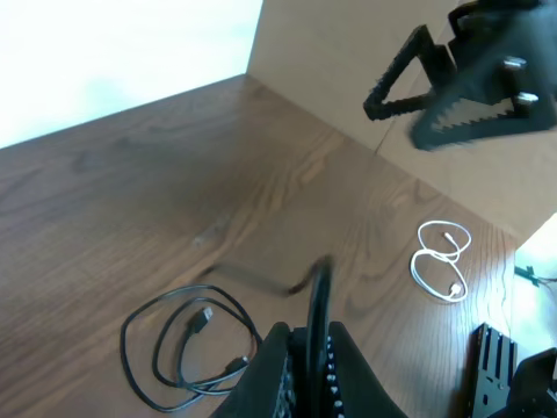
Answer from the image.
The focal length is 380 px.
The spot at <469, 339> appears at a camera distance of 57.1 centimetres.
The real-world distance between the spot at <469, 339> and the spot at <528, 179> is approximately 40.8 centimetres.
The z-distance from the camera to the spot at <81, 64> is 60.3 centimetres.
In this photo, of the spot at <318, 180> and the spot at <330, 239>, the one closer to the camera is the spot at <330, 239>.
The z-distance from the camera to the spot at <416, 336> is 54.6 centimetres.
The camera sees the spot at <305, 226> at a depth of 65.0 centimetres.
The spot at <528, 179> appears at a camera distance of 76.5 centimetres.
